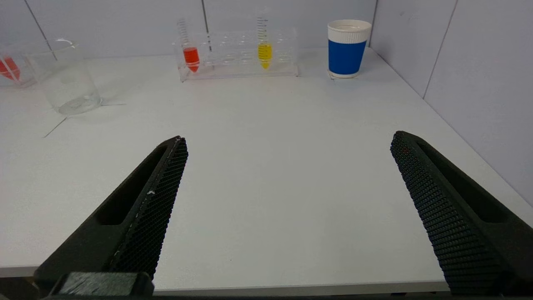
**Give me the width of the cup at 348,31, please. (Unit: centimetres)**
about 6.4 centimetres

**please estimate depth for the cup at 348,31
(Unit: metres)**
about 0.461 metres

